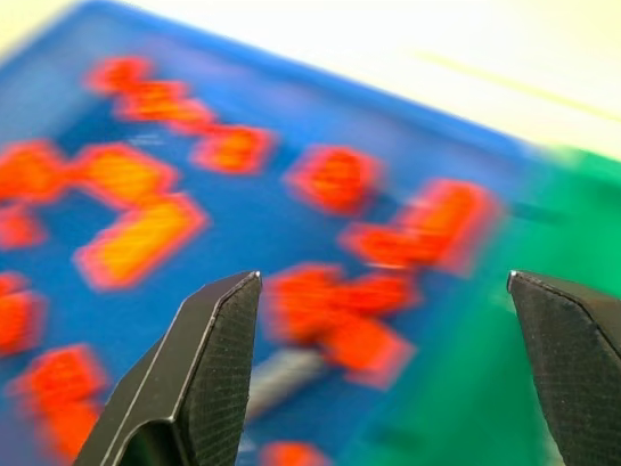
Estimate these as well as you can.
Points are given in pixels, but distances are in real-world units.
As the crow flies, the point at (590,376) to the point at (300,386) is 14 centimetres.
Between the point at (211,318) and the point at (213,177), the object deeper in the scene is the point at (213,177).
The distance between the lens and the point at (8,398) is 23 centimetres.
The range from the camera to the point at (300,386) is 19 centimetres.
How much farther the point at (104,188) is than the point at (603,338) from the camera: 23 centimetres.
From where the picture was taken, the point at (590,376) is about 7 centimetres away.
The actual distance between the point at (213,177) and the point at (211,318) is close to 22 centimetres.
